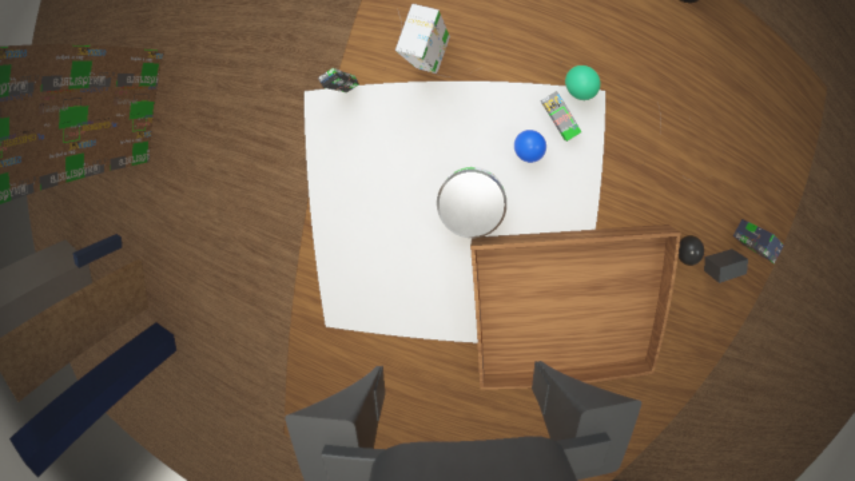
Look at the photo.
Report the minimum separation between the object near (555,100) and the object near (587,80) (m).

0.011

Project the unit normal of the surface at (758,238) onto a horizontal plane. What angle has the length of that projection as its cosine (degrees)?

0

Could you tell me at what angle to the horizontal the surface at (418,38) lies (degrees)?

1

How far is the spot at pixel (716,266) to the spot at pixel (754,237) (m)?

0.076

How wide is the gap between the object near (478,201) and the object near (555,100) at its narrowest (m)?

0.096

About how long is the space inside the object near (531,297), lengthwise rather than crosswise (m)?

0.272

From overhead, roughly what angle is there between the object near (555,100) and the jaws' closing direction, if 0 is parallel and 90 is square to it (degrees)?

57

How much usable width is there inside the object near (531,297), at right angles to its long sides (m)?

0.223

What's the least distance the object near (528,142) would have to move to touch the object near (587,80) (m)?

0.061

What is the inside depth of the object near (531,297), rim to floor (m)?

0.031

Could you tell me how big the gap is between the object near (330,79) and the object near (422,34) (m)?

0.077

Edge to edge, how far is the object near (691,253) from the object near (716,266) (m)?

0.028

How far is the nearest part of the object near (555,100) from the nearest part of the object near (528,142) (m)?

0.023

